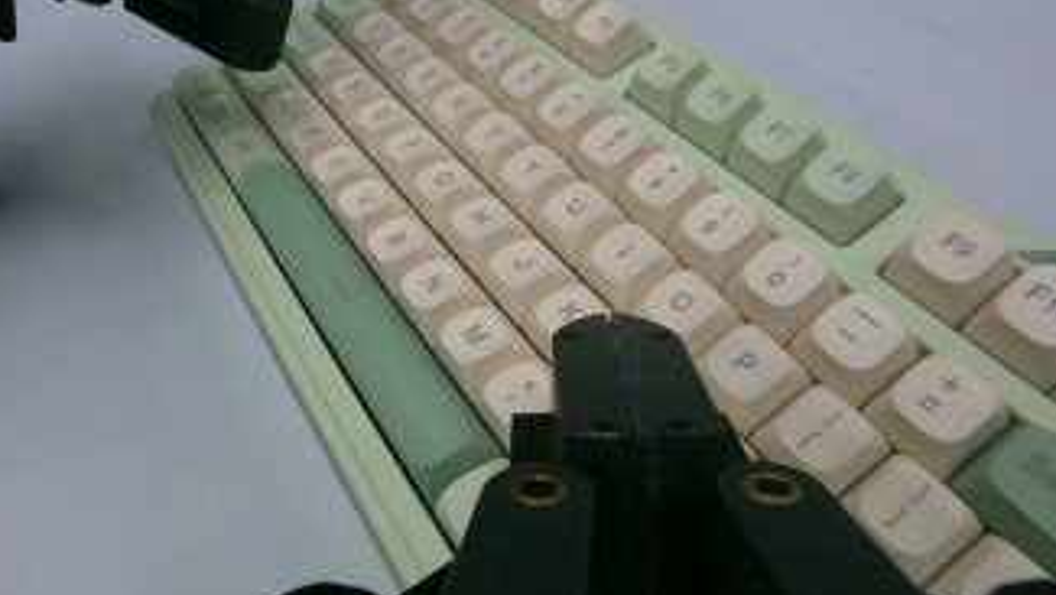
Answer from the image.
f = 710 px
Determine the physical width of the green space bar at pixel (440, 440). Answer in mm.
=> 17
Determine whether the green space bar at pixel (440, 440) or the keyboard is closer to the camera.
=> green space bar
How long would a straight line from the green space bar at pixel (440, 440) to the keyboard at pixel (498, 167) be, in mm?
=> 78
